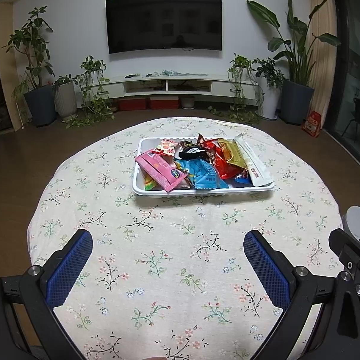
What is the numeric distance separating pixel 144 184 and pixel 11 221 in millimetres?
1173

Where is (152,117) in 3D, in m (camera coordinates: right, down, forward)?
(-0.294, -0.672, 1.870)

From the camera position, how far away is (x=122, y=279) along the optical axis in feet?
0.704

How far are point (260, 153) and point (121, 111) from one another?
1955 mm

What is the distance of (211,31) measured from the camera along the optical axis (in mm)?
1572

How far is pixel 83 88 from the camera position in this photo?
1.626m

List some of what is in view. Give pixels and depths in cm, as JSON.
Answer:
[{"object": "floral cloth", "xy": [173, 274], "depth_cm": 22.6}, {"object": "white tray", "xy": [141, 188], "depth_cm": 32.7}]

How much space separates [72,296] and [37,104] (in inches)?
96.69

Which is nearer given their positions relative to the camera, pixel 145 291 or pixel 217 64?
pixel 145 291

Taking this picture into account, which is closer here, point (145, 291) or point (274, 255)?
point (274, 255)

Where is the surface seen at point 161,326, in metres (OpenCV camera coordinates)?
(-0.018, 0.173, 0.166)

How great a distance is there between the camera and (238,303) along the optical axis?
0.191 metres

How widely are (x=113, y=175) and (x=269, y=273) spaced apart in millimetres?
367

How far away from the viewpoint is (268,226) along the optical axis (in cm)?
28.8

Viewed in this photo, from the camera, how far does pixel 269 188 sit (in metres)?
0.323

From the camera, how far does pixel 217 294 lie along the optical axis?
0.668ft

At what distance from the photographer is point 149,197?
33.8cm

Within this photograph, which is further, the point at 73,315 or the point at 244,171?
the point at 244,171
